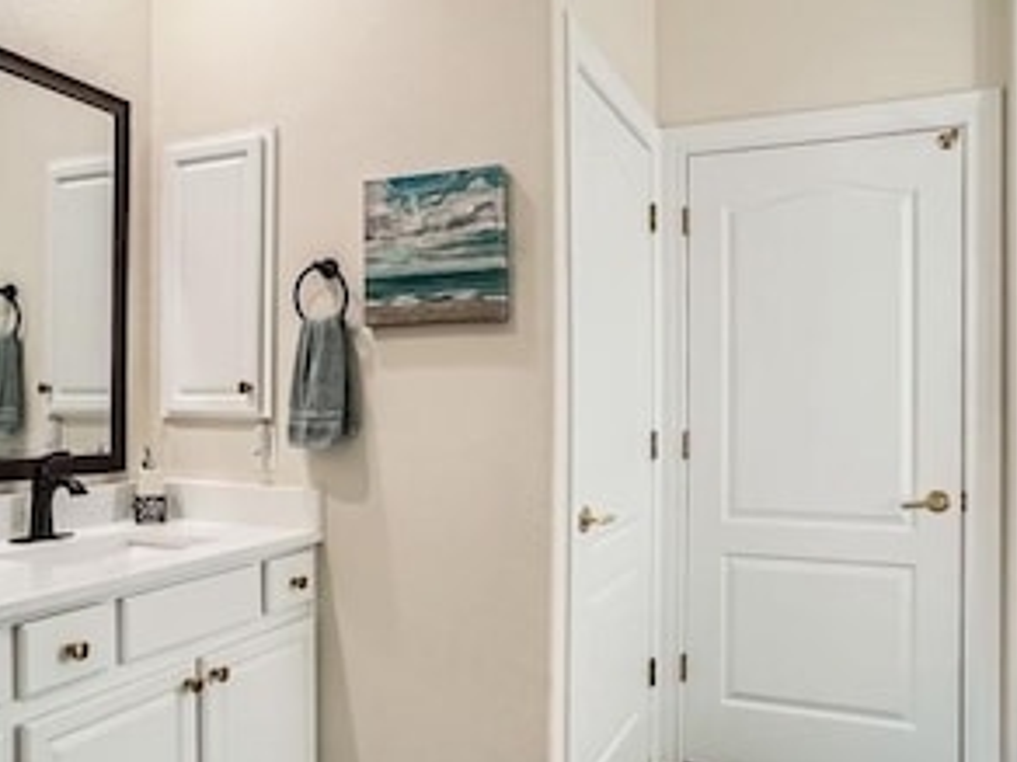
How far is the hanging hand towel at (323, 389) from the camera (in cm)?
217.2
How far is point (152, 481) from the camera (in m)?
2.367
